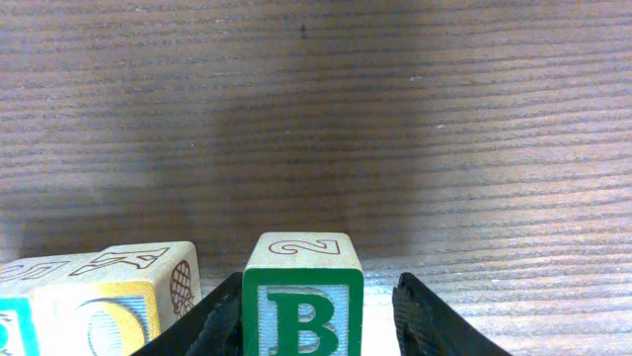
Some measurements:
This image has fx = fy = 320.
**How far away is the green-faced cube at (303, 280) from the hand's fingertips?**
Something like 2.3 centimeters.

